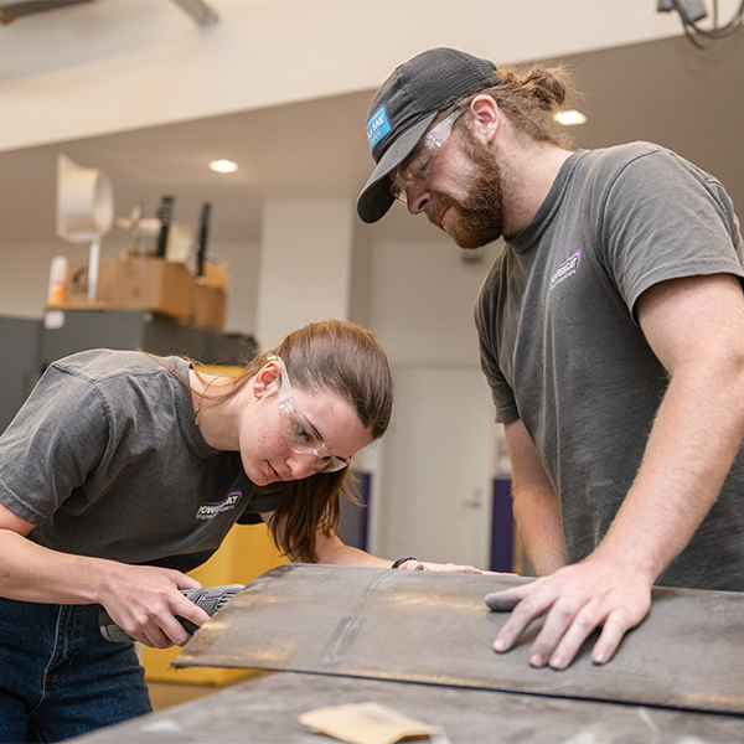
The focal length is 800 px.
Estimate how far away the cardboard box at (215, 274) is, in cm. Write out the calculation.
Opposite edges: (225, 261), (225, 292)
True span ~ 17.3 cm
Span in pixels = 292 - 261 = 31 px
Distance = focal length * true span / span in pixels = 800 * 17.3 / 31 = 446.5 cm
